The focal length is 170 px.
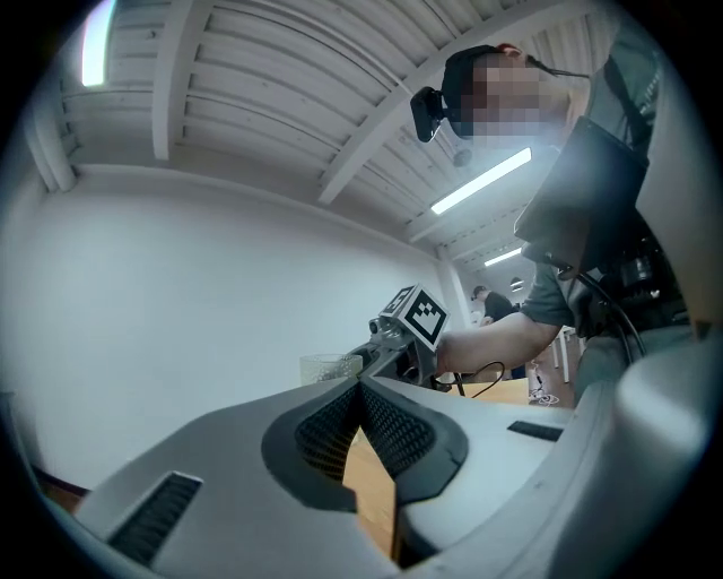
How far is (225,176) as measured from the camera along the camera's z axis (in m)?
1.167

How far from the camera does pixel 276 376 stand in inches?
41.47

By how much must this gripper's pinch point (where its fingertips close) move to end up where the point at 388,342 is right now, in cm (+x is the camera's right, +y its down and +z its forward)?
(3.2, 2.4, 11.9)

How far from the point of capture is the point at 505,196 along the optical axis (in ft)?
6.995

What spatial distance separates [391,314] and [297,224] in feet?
5.522

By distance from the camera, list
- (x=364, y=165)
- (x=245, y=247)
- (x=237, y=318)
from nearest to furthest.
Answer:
1. (x=237, y=318)
2. (x=245, y=247)
3. (x=364, y=165)

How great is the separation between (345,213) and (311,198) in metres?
0.448

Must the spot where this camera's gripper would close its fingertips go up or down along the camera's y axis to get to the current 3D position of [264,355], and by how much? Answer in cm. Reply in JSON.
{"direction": "down", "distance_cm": 43.4}

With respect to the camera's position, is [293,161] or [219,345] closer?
[219,345]

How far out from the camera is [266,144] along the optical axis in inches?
44.44

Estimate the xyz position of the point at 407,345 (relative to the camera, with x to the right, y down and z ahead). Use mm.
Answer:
(61, 75, 206)

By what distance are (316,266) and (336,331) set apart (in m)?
0.643

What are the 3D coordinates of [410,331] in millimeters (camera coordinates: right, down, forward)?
(65, 58, 207)

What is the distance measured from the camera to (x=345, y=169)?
130.2cm

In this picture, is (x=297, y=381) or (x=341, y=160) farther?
(x=341, y=160)

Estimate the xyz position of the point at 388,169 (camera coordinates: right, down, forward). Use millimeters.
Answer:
(316, -1280, 1631)

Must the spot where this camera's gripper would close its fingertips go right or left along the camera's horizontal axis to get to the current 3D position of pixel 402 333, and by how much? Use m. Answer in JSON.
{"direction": "right", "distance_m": 0.050}

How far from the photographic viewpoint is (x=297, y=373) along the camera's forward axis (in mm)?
1152

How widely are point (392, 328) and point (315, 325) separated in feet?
4.125

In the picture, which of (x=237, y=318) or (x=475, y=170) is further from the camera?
(x=475, y=170)

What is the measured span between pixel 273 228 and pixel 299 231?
0.261 meters

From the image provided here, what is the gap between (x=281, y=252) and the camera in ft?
4.660

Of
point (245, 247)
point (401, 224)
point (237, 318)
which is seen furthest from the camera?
point (401, 224)

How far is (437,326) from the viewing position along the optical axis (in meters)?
0.214

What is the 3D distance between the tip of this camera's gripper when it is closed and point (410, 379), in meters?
0.133

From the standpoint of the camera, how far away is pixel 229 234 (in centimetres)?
116.8

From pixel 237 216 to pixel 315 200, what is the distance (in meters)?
0.836
